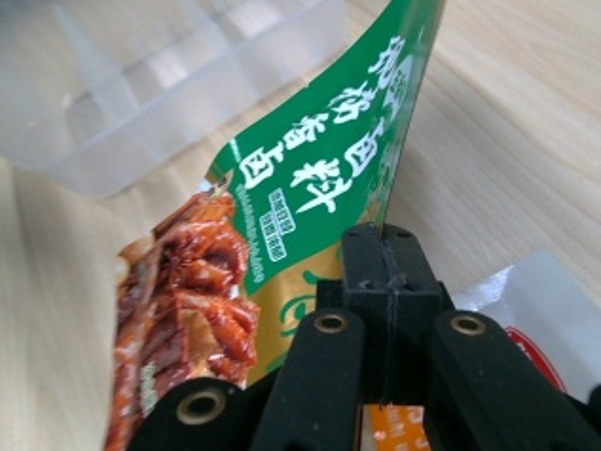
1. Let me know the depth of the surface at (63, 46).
Approx. 32.4 cm.
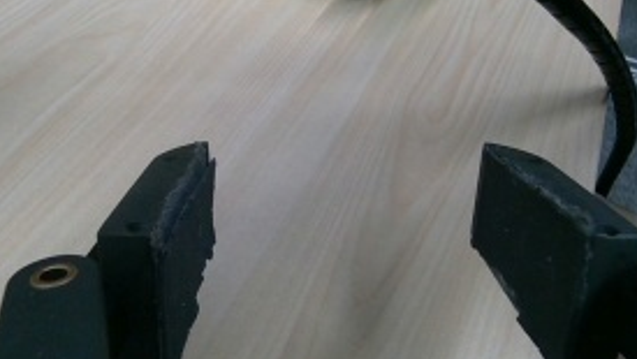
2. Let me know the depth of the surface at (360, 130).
Approx. 22.1 cm.
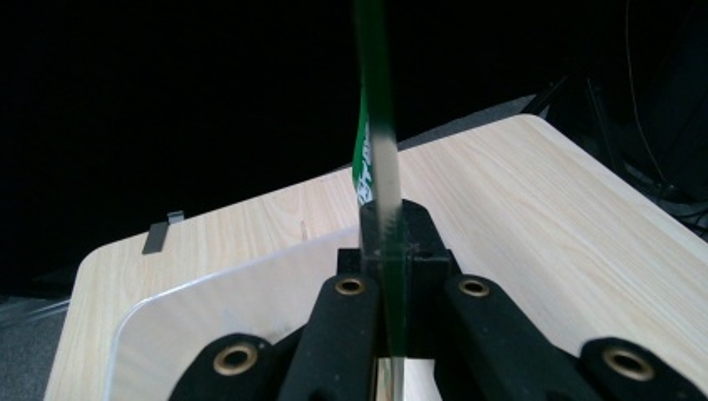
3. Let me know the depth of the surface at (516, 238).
Approx. 36.2 cm.
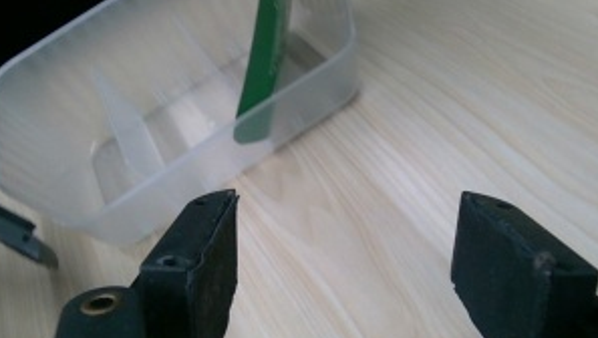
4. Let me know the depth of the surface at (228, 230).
Approx. 9.2 cm.
